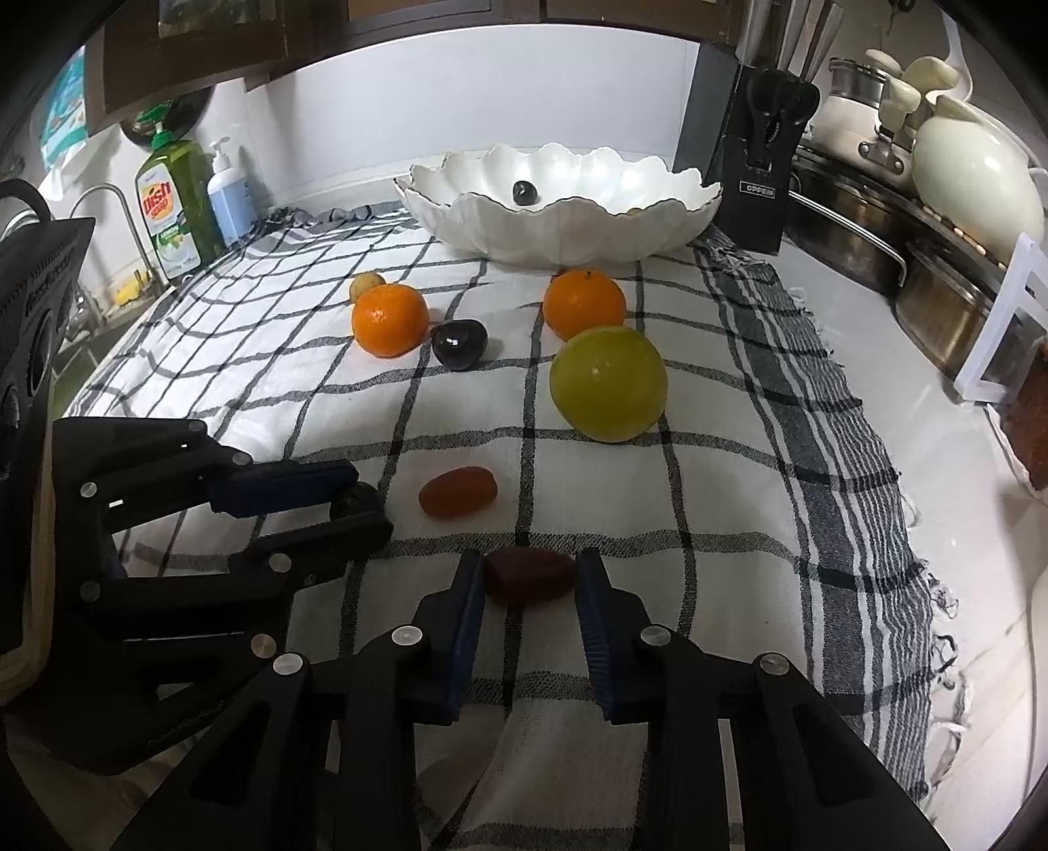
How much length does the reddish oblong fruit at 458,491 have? 3.0 cm
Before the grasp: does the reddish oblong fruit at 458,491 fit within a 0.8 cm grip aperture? no
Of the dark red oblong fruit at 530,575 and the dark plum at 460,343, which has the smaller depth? the dark red oblong fruit
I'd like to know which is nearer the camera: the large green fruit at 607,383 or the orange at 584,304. the large green fruit
